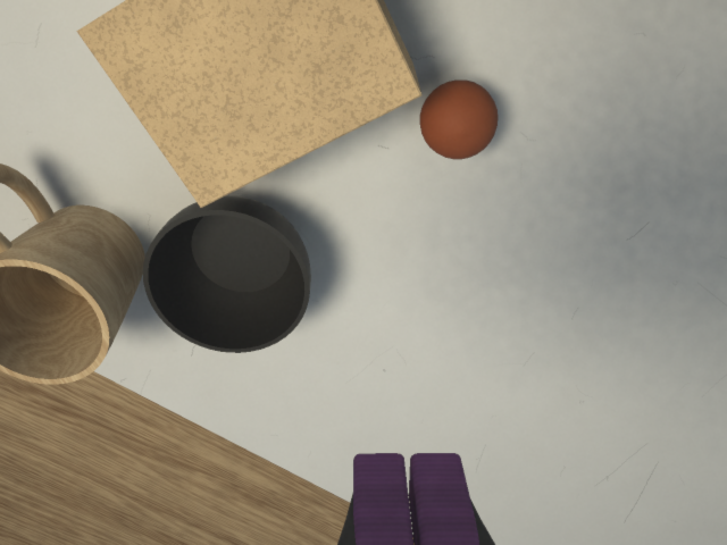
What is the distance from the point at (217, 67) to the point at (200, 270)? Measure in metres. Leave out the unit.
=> 0.152
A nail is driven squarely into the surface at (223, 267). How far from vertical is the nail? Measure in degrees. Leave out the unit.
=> 0
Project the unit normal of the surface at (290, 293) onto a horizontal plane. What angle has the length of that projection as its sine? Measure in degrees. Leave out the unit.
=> 66
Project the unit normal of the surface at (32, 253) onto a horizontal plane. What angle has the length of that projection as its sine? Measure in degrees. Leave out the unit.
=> 87
